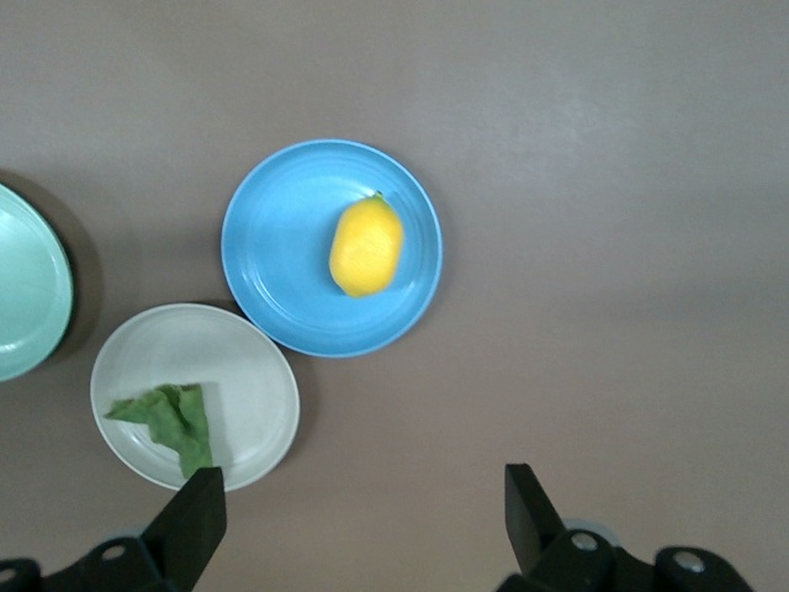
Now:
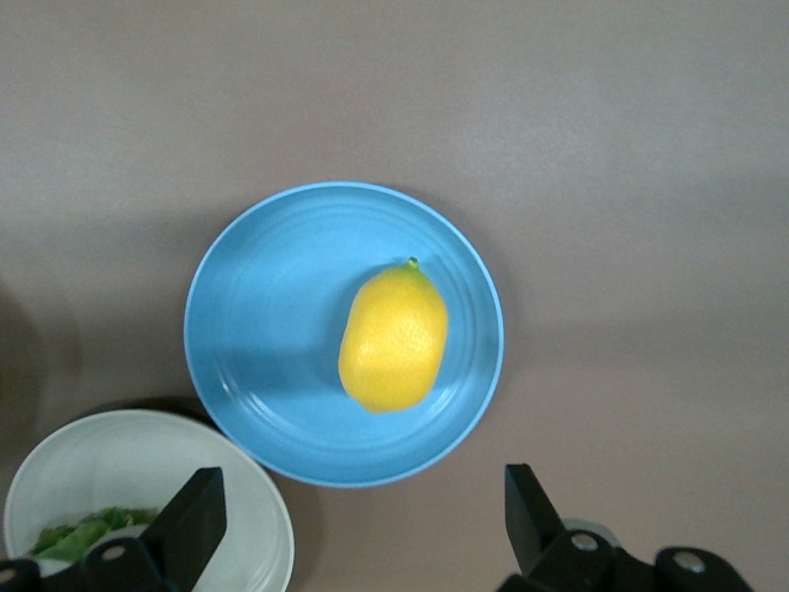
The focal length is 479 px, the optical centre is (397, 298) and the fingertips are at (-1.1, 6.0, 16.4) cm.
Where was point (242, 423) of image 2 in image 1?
[260, 308]
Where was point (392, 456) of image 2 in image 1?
[367, 333]
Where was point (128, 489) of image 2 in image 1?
[176, 367]
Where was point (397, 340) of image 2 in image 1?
[369, 242]
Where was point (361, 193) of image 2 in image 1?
[343, 147]
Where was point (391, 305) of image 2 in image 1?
[364, 218]
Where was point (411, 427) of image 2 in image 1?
[380, 314]
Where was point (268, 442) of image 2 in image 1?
[278, 322]
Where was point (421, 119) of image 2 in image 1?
[383, 97]
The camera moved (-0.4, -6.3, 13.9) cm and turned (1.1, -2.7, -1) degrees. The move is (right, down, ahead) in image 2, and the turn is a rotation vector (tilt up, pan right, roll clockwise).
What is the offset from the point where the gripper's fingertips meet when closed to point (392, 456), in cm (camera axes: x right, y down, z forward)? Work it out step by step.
Match in image 1: (367, 333)
Lens distortion: small
Without the rotation = (367, 333) rotated by (-1.1, 2.7, 1) degrees = (389, 342)
Disparity in y = 342 - 456 = -114 px
Pixels from centre = 342 - 298 = 44 px
Depth = (focal length × move down - pixels from centre × move ahead) / disparity = (479 × (-6.3) - 44 × 13.9) / (-114) = (-3017.7 - 611.6) / (-114) = -3629.3 / (-114) = 31.8 cm
Right of the camera = (x - centre x) × depth / focal length = (392 - 397) × 31.8 / 479 = -0.3 cm
Down from the camera = (y - centre y) × depth / focal length = (456 - 298) × 31.8 / 479 = 10.5 cm
Offset = (right, down, depth) - fingertips = (-0.3, 10.5, 31.8) - (-1.1, 6.0, 16.4) = (0.8, 4.5, 15.4) cm
Is that point where the fingertips would close? no
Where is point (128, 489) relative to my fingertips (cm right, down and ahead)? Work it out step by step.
Match in image 1: (176, 367)
Lens distortion: small
Without the rotation = (176, 367) rotated by (-1.1, 2.7, 1) degrees = (201, 371)
Disparity in y = 371 - 489 = -118 px
Pixels from centre = 371 - 298 = 73 px
Depth = (focal length × move down - pixels from centre × move ahead) / disparity = (479 × (-6.3) - 73 × 13.9) / (-118) = (-3017.7 - 1014.7) / (-118) = -4032.4 / (-118) = 34.2 cm
Right of the camera ≈ -19.4 cm
Down from the camera ≈ 13.8 cm
Offset = (right, down, depth) - fingertips = (-19.4, 13.8, 34.2) - (-1.1, 6.0, 16.4) = (-18.3, 7.8, 17.8) cm
Is that point where the fingertips would close? no
